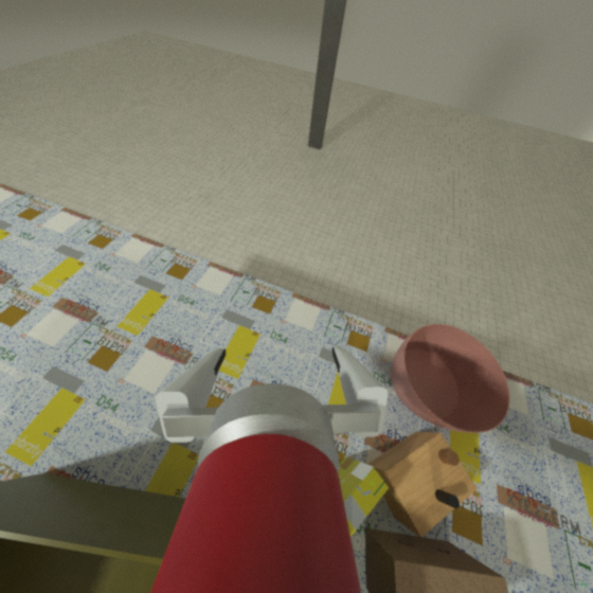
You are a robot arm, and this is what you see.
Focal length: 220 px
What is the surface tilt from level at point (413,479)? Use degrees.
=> Approximately 0°
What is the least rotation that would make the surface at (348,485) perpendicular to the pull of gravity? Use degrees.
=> Approximately 90°
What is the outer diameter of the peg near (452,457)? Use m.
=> Approximately 0.013 metres
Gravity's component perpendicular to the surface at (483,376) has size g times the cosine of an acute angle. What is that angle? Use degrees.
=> Approximately 81°
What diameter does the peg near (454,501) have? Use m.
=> Approximately 0.010 metres
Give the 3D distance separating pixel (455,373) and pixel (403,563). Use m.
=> Approximately 0.239 metres
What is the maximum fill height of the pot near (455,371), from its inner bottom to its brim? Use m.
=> Approximately 0.066 metres
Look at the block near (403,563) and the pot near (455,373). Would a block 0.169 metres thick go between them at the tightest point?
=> No
